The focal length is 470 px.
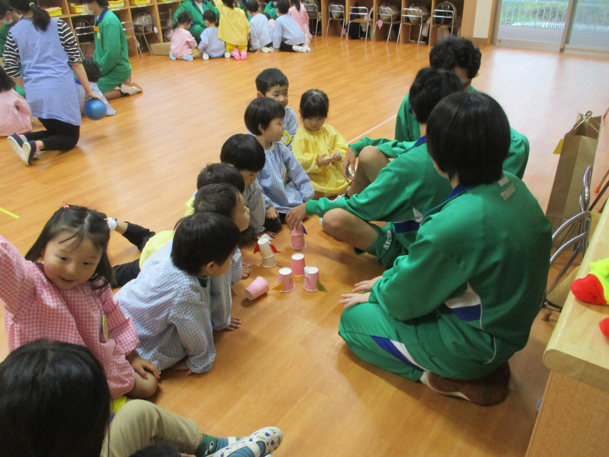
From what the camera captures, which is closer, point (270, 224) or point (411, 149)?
point (411, 149)

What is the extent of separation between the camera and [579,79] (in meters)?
5.17

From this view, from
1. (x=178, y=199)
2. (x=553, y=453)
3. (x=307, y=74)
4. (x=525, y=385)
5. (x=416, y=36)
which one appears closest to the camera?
(x=553, y=453)

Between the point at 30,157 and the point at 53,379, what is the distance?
3.44 meters

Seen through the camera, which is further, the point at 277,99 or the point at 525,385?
the point at 277,99

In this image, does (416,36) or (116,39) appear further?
(416,36)

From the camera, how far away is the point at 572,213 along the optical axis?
2264 millimetres

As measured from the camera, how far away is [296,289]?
2.14 metres

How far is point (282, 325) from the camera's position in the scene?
1.93 m

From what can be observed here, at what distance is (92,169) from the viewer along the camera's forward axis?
3516mm

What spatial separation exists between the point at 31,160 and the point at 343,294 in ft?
9.78

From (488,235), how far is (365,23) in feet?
24.2

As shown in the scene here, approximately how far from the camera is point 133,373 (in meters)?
1.54

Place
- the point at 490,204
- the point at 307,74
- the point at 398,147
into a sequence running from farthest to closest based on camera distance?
the point at 307,74
the point at 398,147
the point at 490,204

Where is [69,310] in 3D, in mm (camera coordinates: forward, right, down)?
(1358, -673, 236)

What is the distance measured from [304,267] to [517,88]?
3.85 meters

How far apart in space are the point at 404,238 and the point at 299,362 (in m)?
0.70

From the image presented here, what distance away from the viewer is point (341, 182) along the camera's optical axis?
2955mm

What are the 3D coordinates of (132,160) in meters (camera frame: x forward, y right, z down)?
(3.61, -1.31, -0.52)

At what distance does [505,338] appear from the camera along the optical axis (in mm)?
1396

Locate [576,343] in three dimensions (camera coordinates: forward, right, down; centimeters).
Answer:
(89, 51, 22)

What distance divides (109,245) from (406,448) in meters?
1.84

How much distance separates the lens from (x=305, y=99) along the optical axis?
2.72 meters
